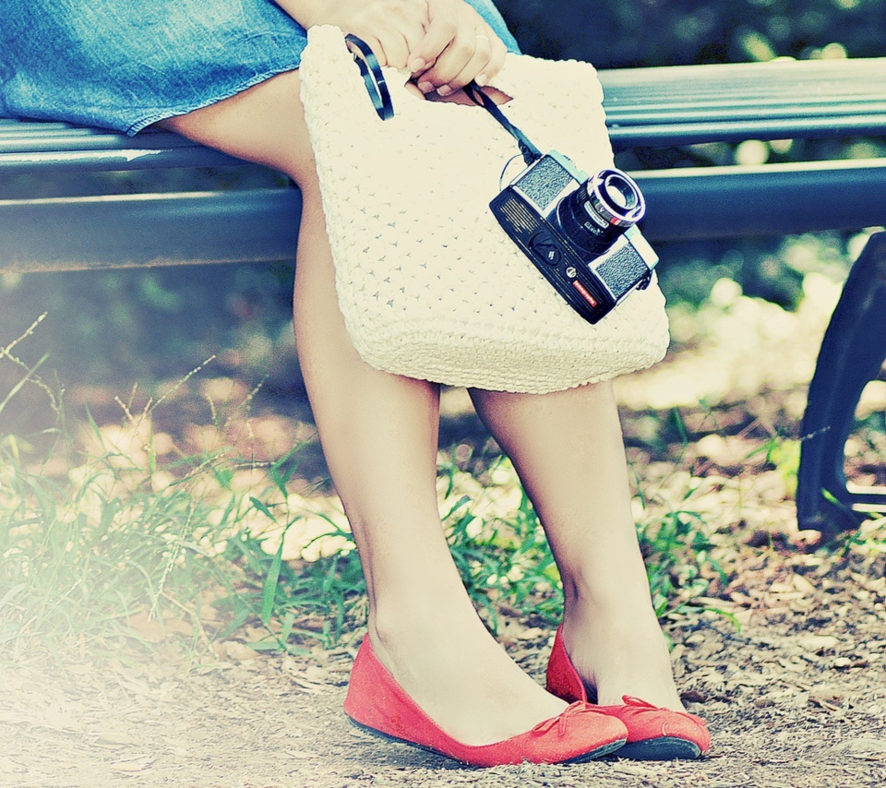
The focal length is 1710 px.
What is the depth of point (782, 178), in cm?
174.1
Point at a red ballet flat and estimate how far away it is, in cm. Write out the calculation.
Pixel: (419, 730)
Edges: (344, 702), (616, 749)
Apparent span = √((616 - 344)² + (749 - 702)²) = 276 px
True span ≈ 23.5 cm
Depth = focal length × true span / apparent span = 1710 × 23.5 / 276 = 145.6 cm
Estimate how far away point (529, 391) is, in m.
1.473
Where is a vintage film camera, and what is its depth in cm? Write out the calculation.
Pixel: (579, 231)
Edges: (523, 172), (632, 290)
Apparent span = √((632 - 523)² + (290 - 172)²) = 161 px
True span ≈ 13.1 cm
Depth = focal length × true span / apparent span = 1710 × 13.1 / 161 = 139.1 cm
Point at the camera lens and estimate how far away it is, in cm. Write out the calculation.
Pixel: (601, 209)
Edges: (566, 233), (636, 185)
Apparent span = √((636 - 566)² + (233 - 185)²) = 85 px
True span ≈ 6.9 cm
Depth = focal length × true span / apparent span = 1710 × 6.9 / 85 = 138.8 cm
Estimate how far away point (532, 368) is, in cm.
142.4
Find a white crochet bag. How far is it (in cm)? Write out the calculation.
Pixel: (451, 231)
Edges: (316, 29), (570, 386)
Apparent span = √((570 - 316)² + (386 - 29)²) = 438 px
True span ≈ 35.8 cm
Depth = focal length × true span / apparent span = 1710 × 35.8 / 438 = 139.8 cm
